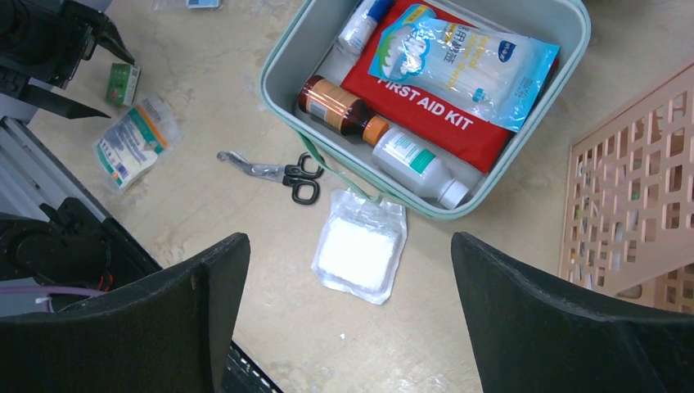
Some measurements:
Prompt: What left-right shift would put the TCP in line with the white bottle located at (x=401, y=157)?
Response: 1.9 in right.

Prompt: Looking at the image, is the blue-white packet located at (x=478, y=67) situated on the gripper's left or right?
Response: Right.

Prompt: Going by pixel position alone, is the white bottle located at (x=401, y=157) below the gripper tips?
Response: No.

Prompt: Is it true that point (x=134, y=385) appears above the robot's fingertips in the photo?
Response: No.

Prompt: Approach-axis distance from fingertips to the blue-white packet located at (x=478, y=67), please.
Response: 9.7 in.

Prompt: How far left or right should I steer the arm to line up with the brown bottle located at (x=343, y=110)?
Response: 0.4 in left.

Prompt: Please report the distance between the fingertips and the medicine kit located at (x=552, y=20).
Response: 12.6 in.

